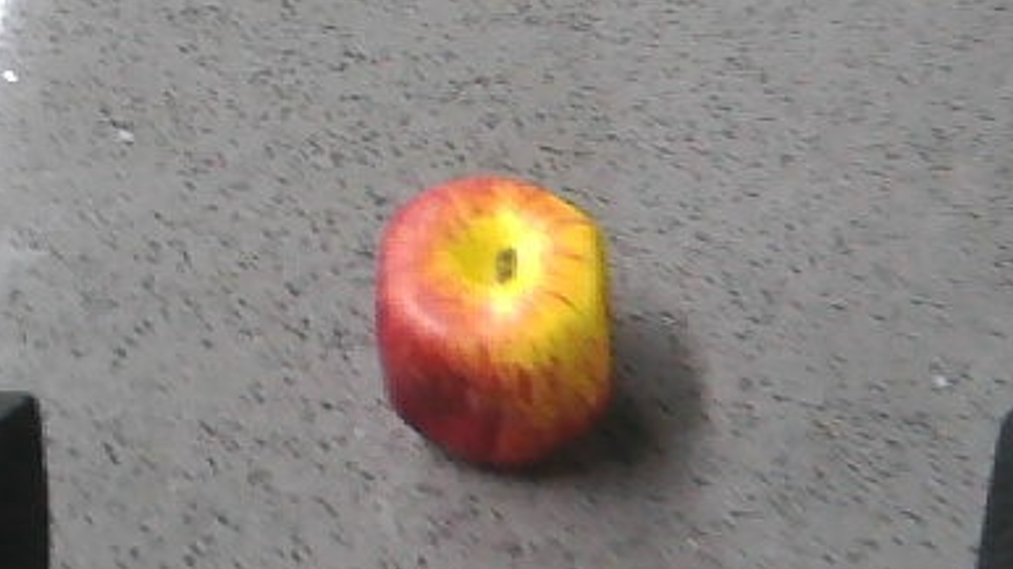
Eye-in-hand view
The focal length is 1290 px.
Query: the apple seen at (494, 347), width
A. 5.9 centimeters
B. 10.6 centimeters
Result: A.
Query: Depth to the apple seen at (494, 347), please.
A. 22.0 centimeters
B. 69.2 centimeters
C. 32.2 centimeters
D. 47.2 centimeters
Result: C.
